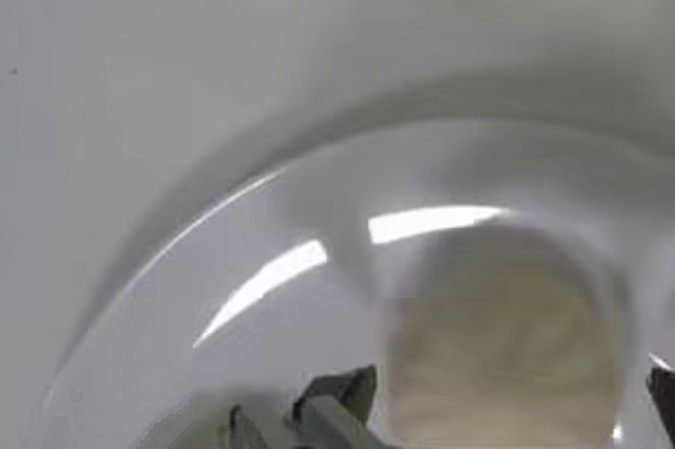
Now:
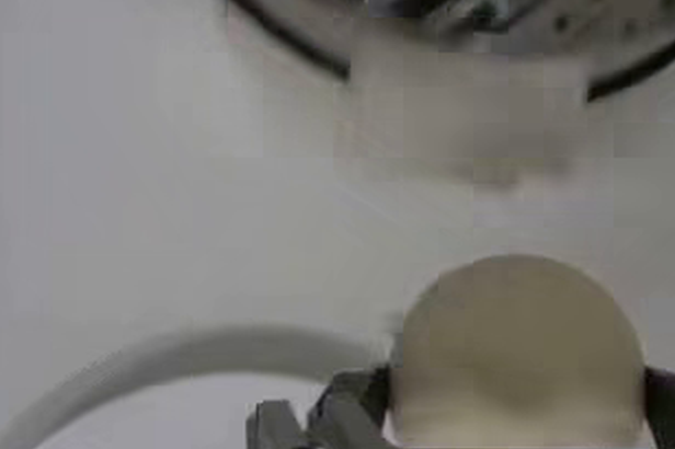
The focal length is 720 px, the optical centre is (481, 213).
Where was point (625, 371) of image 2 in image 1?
moved
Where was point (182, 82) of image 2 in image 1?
out of view
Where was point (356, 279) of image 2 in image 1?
out of view
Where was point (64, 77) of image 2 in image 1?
out of view
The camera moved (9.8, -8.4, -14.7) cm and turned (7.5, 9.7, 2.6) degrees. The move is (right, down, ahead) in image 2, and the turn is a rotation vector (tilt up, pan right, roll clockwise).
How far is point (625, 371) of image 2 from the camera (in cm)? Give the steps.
In image 1: it moved, so can't triangulate
Depth by eye ~ 22.9 cm
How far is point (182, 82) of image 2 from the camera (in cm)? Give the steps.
In image 1: out of view, so can't triangulate
Depth by eye ~ 43.3 cm
